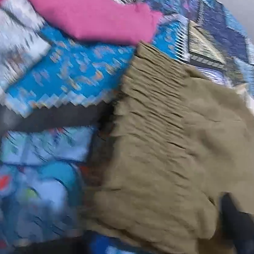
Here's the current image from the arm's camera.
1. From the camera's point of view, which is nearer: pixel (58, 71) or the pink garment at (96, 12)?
pixel (58, 71)
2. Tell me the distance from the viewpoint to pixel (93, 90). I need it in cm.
17.6 cm
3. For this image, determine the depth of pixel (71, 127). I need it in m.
0.146 m
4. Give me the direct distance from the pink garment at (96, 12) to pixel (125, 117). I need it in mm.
270 mm
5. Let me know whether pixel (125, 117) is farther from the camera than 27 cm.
no
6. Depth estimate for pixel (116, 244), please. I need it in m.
0.100 m
